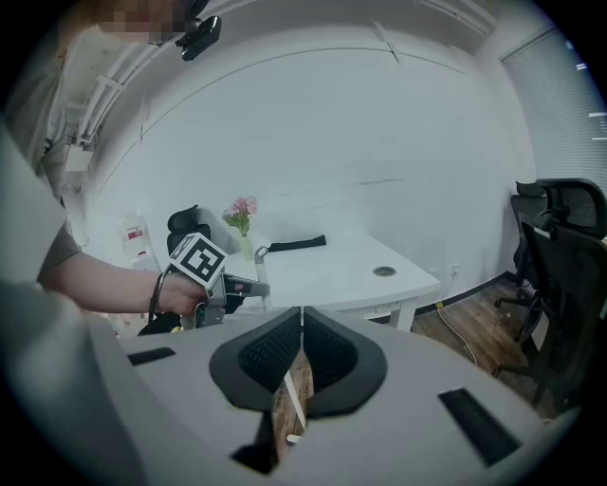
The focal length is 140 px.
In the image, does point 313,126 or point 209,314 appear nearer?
point 209,314

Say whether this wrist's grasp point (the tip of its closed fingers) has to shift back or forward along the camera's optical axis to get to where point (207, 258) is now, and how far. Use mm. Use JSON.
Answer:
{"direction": "forward", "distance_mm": 92}

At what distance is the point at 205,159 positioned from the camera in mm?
819

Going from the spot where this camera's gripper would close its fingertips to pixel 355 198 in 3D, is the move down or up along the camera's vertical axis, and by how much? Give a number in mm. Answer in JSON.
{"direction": "up", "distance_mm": 291}

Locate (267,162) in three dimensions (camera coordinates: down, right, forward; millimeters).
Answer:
(-464, -222, 797)

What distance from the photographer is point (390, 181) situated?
29.68 inches

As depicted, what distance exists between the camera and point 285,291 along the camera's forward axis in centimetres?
39.8

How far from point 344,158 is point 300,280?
0.716m

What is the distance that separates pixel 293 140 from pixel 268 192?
342 mm

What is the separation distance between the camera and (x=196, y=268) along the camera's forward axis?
18.4cm

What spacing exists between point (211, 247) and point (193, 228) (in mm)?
870

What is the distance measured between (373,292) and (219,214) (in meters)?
0.999

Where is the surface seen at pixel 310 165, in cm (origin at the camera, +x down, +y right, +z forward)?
(-42.9, 3.4, 78.1)

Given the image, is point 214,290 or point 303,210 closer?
point 214,290

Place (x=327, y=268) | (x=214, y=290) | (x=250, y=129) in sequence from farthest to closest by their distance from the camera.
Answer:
(x=250, y=129)
(x=327, y=268)
(x=214, y=290)

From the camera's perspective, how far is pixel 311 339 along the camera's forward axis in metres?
0.088

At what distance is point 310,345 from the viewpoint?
3.46 inches

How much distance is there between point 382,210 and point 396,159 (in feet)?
1.069

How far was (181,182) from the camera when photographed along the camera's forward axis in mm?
871

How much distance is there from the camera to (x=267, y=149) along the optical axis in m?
0.777

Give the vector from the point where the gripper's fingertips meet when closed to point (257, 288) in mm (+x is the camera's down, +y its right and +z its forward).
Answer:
(44, -88, 167)

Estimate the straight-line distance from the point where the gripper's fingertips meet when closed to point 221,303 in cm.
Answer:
17.0

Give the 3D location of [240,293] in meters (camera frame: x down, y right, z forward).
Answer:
(0.101, -0.119, 0.246)

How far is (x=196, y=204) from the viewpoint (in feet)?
2.957

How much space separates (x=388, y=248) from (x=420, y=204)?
500mm

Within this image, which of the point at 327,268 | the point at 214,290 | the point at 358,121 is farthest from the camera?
the point at 358,121
